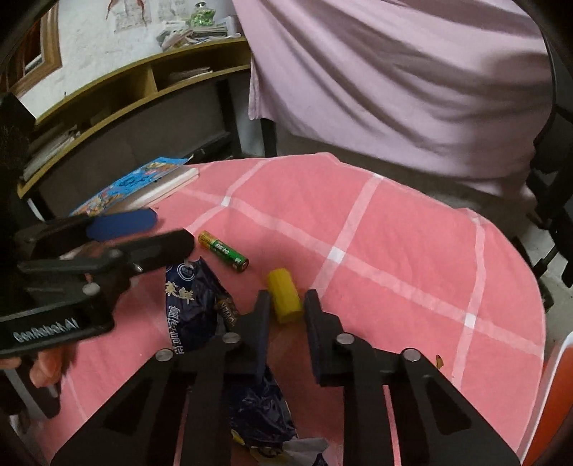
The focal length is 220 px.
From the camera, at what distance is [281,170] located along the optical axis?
19.7 cm

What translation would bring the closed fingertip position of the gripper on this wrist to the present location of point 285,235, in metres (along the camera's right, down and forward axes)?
(0.000, -0.039, 0.021)

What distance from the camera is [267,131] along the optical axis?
1.040 m

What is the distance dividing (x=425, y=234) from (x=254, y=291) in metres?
0.125

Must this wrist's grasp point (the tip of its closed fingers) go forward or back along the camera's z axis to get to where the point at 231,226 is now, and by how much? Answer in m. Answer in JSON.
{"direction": "forward", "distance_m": 0.031}

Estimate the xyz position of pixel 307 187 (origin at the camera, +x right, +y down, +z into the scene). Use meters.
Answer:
(0.019, -0.043, 0.176)

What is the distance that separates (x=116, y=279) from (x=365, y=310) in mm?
123

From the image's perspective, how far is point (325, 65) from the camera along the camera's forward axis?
60.2cm

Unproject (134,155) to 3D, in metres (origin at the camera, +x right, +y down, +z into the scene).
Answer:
(-0.700, -0.391, 0.799)

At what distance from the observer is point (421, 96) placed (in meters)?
0.510

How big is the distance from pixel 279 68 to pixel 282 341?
0.912m

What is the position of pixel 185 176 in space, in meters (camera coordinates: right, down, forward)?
(-0.116, -0.074, 0.232)

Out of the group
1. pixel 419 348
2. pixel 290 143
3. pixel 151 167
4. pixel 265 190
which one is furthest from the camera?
pixel 290 143

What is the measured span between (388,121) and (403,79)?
177 mm

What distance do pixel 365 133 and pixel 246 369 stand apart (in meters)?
0.850

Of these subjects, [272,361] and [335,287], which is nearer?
[272,361]

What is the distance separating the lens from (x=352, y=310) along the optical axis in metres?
0.113

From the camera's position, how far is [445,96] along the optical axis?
1.493ft

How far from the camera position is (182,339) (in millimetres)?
90

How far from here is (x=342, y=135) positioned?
767 millimetres

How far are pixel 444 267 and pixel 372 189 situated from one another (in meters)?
0.082

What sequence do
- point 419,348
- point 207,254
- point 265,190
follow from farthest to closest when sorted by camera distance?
1. point 265,190
2. point 207,254
3. point 419,348

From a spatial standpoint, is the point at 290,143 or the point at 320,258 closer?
the point at 320,258

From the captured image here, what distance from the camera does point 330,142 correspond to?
81.0 cm

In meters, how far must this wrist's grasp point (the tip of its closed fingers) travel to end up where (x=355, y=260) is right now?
0.050

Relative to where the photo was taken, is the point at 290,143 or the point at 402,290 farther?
the point at 290,143

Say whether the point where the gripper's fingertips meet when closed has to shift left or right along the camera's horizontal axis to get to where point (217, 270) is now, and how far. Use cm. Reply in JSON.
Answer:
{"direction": "left", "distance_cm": 4.4}
